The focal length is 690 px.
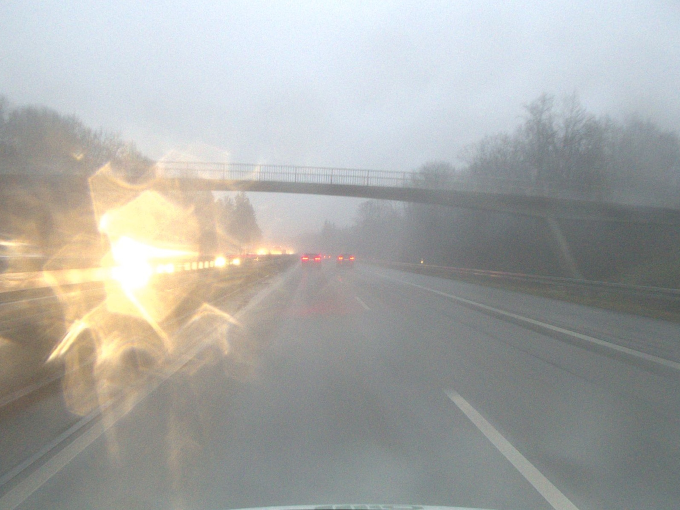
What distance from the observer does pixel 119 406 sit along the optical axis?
672 centimetres

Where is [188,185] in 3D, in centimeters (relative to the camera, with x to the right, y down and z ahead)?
(-942, -413, 4270)

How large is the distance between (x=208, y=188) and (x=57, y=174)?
9.05 metres

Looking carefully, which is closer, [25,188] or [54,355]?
[54,355]

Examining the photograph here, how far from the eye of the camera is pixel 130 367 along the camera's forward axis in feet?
30.8

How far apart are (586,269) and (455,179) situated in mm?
9503

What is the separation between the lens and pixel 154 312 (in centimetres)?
1419

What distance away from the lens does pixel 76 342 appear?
31.8 ft

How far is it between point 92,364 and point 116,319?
4657 millimetres

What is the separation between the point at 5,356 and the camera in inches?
326

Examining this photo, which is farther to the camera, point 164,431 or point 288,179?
point 288,179

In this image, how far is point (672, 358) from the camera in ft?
35.2

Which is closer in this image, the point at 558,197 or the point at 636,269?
the point at 558,197

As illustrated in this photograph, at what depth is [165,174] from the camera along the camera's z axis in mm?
42041

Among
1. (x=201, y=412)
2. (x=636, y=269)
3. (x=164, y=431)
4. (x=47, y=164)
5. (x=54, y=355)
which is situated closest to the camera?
(x=164, y=431)

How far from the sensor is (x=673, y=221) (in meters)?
43.9

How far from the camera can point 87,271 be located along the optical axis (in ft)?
40.7

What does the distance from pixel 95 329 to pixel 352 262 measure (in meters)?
65.1

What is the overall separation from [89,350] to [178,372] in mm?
1418

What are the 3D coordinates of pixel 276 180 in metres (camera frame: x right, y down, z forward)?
(-3.91, -4.36, 42.13)

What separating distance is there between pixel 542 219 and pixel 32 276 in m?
39.1

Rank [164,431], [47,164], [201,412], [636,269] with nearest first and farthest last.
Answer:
[164,431] → [201,412] → [47,164] → [636,269]

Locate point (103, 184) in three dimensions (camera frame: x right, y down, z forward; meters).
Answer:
(-14.75, -4.18, 42.55)
